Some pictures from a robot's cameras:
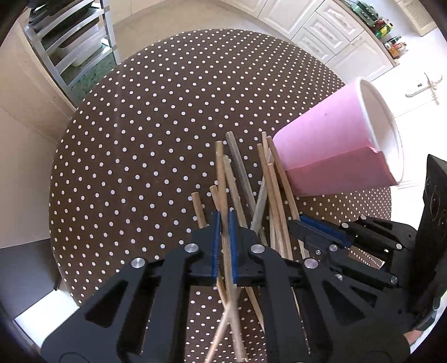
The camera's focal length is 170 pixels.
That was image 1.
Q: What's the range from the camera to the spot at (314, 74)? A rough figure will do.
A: About 220 mm.
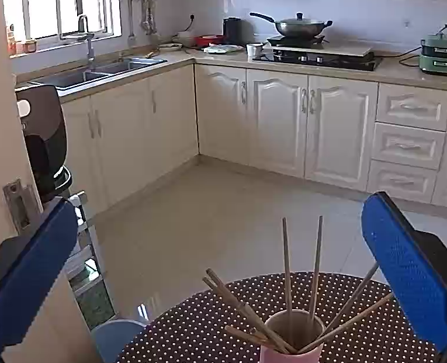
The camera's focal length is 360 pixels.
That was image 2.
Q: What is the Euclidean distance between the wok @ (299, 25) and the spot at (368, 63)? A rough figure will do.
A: It comes to 491 mm.
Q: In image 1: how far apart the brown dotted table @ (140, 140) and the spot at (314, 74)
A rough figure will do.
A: Roughly 270 mm.
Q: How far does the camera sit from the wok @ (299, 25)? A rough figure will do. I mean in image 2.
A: It's 1985 mm away.
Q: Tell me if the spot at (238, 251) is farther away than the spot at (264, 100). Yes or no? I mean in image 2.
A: No
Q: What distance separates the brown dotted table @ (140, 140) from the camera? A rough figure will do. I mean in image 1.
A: Approximately 131 mm.
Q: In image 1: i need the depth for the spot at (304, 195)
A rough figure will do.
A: Depth: 156 mm.
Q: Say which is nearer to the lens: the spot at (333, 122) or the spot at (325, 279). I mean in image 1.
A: It looks like the spot at (325, 279) is nearer.
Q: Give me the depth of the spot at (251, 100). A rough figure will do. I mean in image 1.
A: 172 mm or so.
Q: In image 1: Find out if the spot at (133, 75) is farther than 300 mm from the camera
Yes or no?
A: No
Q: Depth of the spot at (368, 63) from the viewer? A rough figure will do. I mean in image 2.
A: Looks like 1827 mm.
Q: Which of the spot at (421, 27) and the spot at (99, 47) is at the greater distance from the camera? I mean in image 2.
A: The farther one is the spot at (99, 47).
